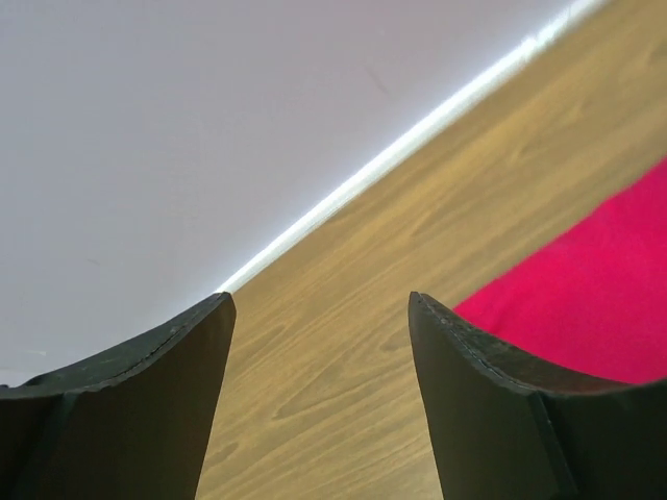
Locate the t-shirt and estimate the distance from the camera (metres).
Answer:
(594,293), 0.222 metres

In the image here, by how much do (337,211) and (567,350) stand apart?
0.746 feet

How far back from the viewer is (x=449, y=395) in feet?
0.319

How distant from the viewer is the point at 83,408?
0.202 ft

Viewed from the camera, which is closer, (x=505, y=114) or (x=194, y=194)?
(x=505, y=114)

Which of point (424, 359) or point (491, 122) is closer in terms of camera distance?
point (424, 359)

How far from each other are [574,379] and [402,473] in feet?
0.776

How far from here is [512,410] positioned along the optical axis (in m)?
0.062

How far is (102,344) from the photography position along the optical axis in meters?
0.495

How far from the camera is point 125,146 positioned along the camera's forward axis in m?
0.294

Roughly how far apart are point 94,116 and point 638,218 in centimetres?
33.7

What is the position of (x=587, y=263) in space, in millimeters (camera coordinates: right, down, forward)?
(142, 4, 230)

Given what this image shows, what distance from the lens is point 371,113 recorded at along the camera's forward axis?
13.18 inches

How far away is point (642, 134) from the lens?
0.805 feet

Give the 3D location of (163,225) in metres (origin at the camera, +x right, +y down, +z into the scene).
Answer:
(-0.157, -0.028, 0.368)

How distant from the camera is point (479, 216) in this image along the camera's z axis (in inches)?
11.59

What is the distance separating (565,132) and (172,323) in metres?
0.279

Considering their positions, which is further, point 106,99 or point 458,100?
point 458,100
